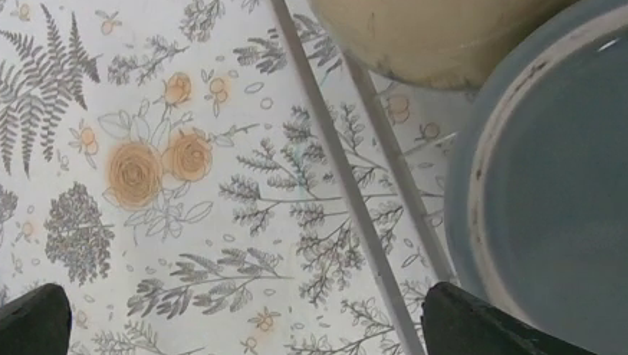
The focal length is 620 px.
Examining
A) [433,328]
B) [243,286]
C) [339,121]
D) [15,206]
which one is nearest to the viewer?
[433,328]

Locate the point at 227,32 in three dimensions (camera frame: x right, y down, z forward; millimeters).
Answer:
(-47, -77, 336)

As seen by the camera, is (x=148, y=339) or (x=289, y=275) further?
(x=148, y=339)

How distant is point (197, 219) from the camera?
343 millimetres

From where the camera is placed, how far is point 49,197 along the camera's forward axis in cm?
38.7

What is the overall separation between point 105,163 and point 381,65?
0.234 meters

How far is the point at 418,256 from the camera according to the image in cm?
29.5

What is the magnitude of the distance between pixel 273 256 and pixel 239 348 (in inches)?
2.21

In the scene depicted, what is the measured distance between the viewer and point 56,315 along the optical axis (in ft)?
0.436

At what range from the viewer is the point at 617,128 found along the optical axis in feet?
0.486

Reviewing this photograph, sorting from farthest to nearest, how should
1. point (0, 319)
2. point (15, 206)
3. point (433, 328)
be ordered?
point (15, 206)
point (433, 328)
point (0, 319)

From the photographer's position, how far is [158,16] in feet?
1.160

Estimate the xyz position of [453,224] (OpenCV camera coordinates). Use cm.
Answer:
(3.5, 1.2, 16.1)

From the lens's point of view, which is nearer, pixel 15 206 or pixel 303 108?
pixel 303 108

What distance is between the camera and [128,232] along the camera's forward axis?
36.2 centimetres

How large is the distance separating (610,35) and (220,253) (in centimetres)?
23.4

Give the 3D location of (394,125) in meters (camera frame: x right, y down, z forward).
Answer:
(0.037, -0.024, 0.300)

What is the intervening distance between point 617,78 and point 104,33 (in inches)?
11.88

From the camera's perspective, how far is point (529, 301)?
0.154m

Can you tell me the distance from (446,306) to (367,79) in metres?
0.186

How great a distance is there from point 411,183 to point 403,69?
0.117 meters

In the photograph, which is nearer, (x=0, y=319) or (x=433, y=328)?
(x=0, y=319)

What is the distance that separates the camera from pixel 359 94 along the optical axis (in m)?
0.306
